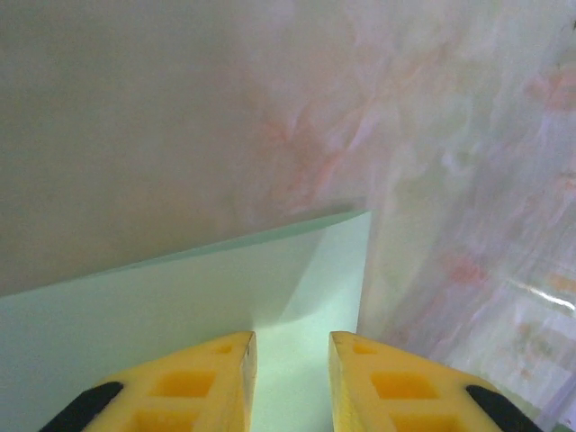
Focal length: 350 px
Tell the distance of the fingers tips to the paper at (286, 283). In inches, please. 0.5
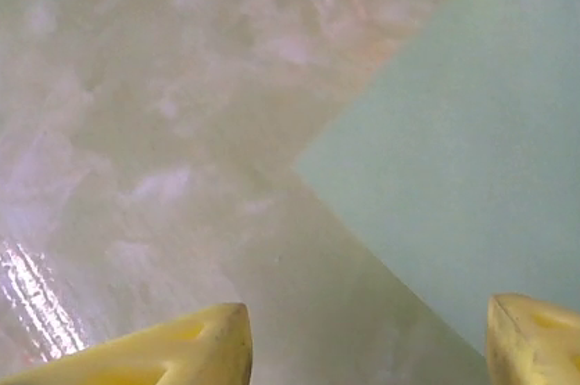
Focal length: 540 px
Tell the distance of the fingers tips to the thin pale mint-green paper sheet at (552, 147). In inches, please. 3.3
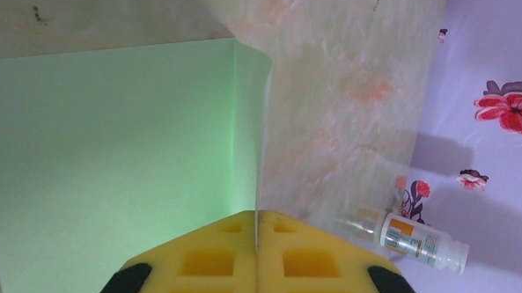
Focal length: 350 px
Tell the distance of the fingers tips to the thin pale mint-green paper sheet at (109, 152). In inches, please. 2.0
